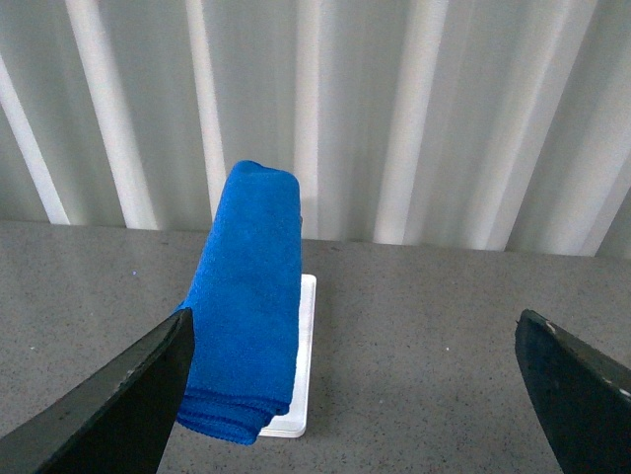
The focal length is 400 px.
distance from camera to the point at (467, 172) = 0.642 metres.
distance from camera to the point at (335, 22) = 0.493 metres.
distance from camera to the point at (14, 195) = 0.689 metres.
distance from camera to the point at (206, 205) = 0.689 metres.
distance from camera to the point at (323, 407) = 0.402 metres.
distance from camera to the point at (429, 295) = 0.565 metres.
the point at (147, 104) z distance from camera = 0.585 metres.
